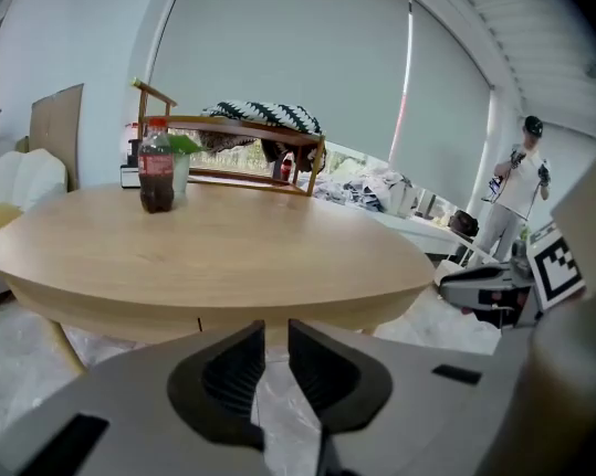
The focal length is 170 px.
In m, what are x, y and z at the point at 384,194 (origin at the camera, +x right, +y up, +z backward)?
(0.598, 0.296, -1.094)

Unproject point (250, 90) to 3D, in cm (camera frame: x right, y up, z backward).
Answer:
(-25.2, 87.1, -76.5)

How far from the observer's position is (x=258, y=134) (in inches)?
24.36

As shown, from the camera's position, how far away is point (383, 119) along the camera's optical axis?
1.040m

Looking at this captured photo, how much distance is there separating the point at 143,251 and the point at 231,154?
1202 mm

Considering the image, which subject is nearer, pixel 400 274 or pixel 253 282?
pixel 253 282

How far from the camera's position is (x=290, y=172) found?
94.7 cm

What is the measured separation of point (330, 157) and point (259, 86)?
2.684 feet

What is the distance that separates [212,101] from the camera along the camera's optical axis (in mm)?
736

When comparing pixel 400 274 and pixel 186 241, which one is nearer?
pixel 186 241

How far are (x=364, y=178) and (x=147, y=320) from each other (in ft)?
4.522

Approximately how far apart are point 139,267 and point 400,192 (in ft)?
4.624

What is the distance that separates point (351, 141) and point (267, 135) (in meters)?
0.723

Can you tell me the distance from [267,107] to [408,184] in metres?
1.186

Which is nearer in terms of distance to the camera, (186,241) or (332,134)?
(186,241)

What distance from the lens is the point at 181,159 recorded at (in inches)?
13.35

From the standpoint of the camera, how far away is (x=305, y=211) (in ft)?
1.458

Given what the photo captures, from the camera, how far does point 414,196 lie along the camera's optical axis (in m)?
1.166

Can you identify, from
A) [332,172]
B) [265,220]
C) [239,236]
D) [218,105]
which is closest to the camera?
[239,236]

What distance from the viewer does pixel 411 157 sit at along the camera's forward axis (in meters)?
1.240

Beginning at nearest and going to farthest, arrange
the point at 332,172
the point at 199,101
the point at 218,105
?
the point at 218,105 < the point at 199,101 < the point at 332,172

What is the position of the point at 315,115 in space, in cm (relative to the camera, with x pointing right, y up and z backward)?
(12.8, 77.6, -93.1)

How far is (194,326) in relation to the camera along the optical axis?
0.123 m
